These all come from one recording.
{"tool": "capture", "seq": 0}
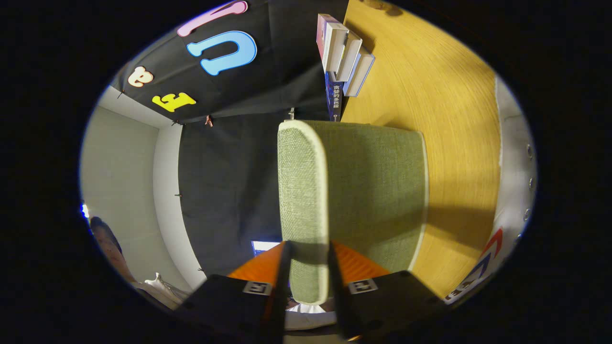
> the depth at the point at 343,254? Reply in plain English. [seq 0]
It's roughly 0.109 m from the lens.
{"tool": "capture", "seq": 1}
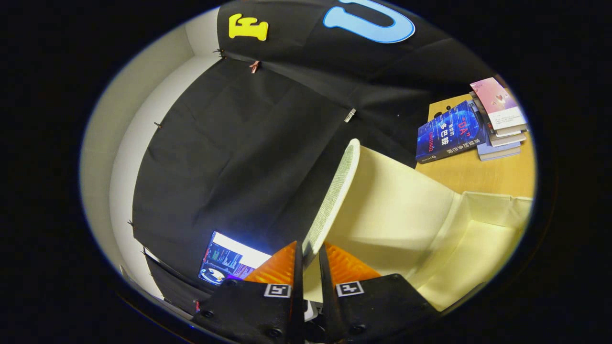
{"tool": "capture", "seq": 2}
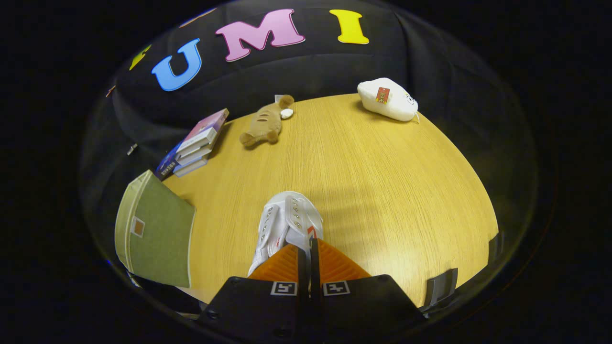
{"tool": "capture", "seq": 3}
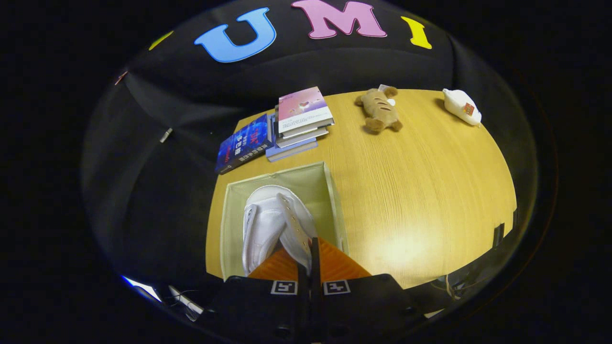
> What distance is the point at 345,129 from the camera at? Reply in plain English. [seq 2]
Its depth is about 0.397 m.
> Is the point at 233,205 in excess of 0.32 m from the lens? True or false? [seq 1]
True.
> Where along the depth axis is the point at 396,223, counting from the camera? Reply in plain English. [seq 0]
The point at 396,223 sits about 0.154 m away.
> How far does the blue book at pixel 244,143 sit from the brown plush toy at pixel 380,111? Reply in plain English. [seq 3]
Roughly 0.458 m in a straight line.
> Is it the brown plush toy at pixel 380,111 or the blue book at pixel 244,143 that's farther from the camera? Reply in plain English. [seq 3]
The blue book, it's more distant.
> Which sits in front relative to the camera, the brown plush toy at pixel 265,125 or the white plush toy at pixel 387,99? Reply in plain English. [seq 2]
The white plush toy, by the look of it.
